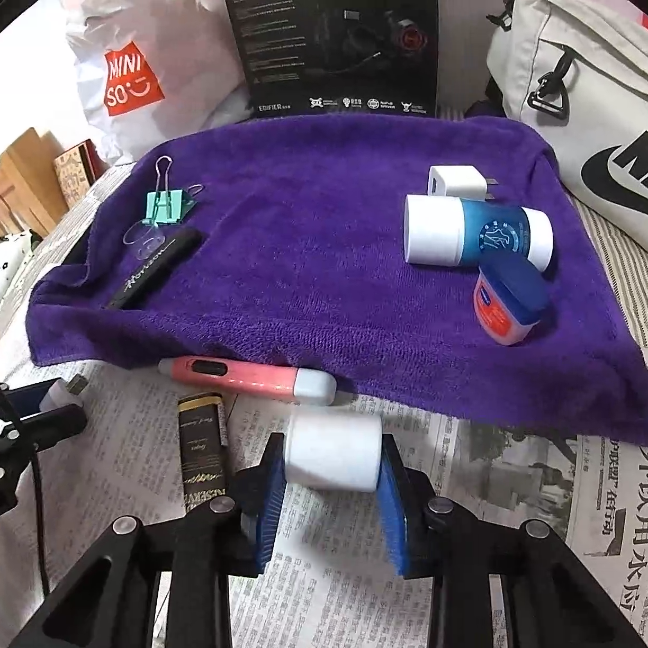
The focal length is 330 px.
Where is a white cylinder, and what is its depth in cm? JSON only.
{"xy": [332, 450], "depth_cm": 10.3}
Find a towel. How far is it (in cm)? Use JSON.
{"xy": [299, 273], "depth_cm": 16.9}
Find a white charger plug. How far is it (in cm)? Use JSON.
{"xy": [447, 180], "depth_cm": 15.8}
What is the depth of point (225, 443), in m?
0.129
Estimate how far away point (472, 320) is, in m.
0.145
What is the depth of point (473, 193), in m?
0.161
